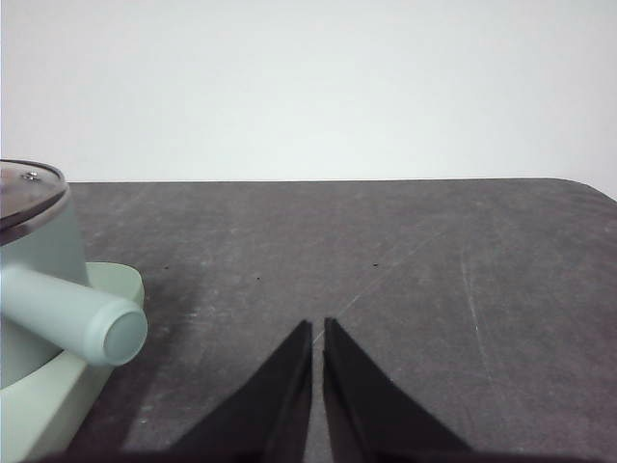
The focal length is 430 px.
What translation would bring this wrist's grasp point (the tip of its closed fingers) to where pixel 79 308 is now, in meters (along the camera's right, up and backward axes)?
(-0.105, -0.005, -0.070)

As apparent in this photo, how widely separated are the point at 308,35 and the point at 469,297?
1.445ft

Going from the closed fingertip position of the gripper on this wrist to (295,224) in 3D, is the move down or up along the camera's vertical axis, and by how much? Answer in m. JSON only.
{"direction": "up", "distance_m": 0.037}

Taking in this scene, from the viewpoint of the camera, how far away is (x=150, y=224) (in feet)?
1.88

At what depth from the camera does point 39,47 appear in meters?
0.64

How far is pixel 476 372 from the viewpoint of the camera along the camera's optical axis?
12.74 inches

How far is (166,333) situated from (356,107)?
0.46 m

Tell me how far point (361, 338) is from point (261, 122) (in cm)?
43.8

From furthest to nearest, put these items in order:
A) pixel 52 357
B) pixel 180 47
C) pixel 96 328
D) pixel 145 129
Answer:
pixel 145 129 > pixel 180 47 > pixel 52 357 > pixel 96 328

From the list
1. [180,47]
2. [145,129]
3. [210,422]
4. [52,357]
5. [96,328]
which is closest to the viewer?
[210,422]

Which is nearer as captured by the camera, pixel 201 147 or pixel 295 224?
pixel 295 224

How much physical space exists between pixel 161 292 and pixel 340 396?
0.37 metres

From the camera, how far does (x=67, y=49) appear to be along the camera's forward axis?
64.4 cm

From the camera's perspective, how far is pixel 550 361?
33.4cm

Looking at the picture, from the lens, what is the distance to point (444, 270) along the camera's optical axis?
45.9 cm

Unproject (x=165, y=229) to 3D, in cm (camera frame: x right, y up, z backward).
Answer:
(-19.3, 0.1, -55.6)

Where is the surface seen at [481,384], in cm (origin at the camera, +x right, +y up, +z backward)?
(11.8, -11.1, -31.3)

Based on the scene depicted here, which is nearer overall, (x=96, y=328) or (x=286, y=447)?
(x=286, y=447)

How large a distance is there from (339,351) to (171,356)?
27.7 cm

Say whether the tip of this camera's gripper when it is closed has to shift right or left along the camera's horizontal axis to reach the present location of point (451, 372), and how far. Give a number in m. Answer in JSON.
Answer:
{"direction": "right", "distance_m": 0.099}

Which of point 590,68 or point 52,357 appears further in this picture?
point 590,68

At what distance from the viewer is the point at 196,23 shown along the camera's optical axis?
0.63 m

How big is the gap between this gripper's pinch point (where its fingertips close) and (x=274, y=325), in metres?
0.26

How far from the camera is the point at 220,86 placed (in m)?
0.67

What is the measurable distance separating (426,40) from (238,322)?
49.8cm

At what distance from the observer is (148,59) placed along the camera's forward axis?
0.65 m

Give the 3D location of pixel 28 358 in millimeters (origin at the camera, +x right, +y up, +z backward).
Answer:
(-160, -72, -243)
